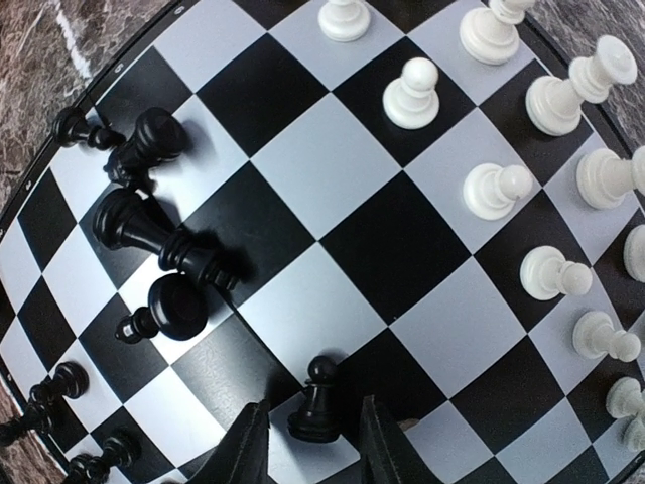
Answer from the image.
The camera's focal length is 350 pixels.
3D distance between the point at (85, 146) and the point at (594, 248) = 18.2 centimetres
the point at (175, 352) range from camera = 10.4 centimetres
3D distance between the point at (576, 20) and the point at (23, 236) = 25.9 centimetres
the point at (594, 248) depth value = 8.6 centimetres
the point at (85, 146) distance from lens = 10.8 centimetres
sensor-to-point at (576, 20) distance = 9.8 centimetres
the point at (40, 267) z-depth = 11.2 centimetres
estimated depth of the point at (23, 236) = 11.4 centimetres
